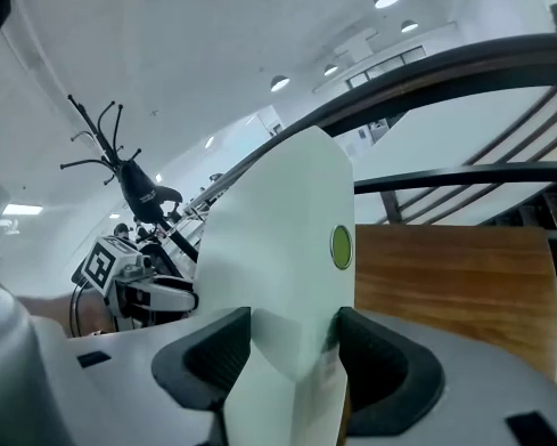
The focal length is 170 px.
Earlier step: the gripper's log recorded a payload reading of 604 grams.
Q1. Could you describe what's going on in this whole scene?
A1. A gripper with two black fingers is holding a pale, smooth panel in a bright indoor space with white walls and ceiling lights. A brown wooden surface is on the right, with dark curved rails above it. On the left are a white device with a black-and-white square marker and a black stand with branching hooks, all seen at a tilt.

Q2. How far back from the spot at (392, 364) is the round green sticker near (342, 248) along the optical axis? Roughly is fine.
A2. Along the depth axis, the round green sticker near (342, 248) lies beyond the spot at (392, 364) by 5 cm.

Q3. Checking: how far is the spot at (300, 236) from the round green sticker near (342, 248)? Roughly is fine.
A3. The spot at (300, 236) and the round green sticker near (342, 248) sit about 3 cm from each other.

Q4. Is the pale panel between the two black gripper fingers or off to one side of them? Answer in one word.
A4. Between

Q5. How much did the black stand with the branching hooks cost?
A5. I can't tell its price from a photo.

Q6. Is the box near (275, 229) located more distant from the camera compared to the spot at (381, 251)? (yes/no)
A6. No.

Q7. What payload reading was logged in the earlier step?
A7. 604 grams

